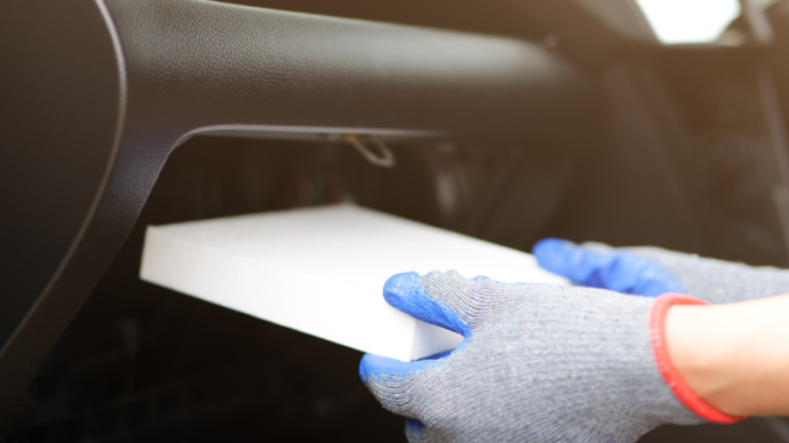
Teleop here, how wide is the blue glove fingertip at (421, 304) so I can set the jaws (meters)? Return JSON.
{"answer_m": 0.024}
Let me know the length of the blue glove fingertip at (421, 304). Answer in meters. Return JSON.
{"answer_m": 0.052}
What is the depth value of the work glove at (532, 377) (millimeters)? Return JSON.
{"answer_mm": 491}
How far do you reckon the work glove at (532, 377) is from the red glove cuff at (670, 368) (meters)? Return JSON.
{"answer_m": 0.070}
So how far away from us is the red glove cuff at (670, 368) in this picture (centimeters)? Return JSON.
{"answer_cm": 46.8}
